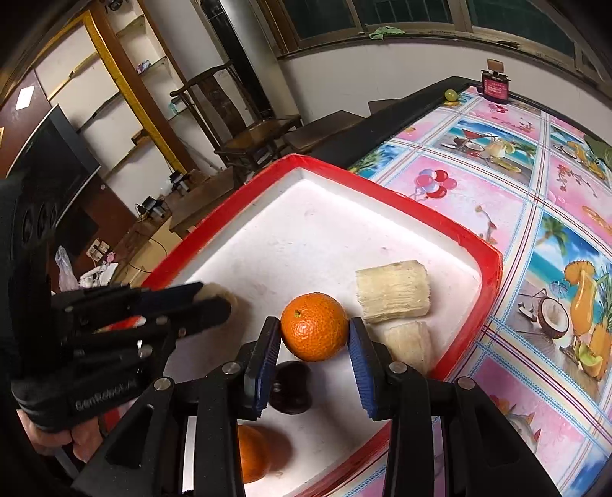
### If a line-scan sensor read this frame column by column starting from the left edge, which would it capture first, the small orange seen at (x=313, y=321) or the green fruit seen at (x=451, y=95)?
the small orange

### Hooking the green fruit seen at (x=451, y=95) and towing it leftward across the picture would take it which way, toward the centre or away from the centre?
toward the centre

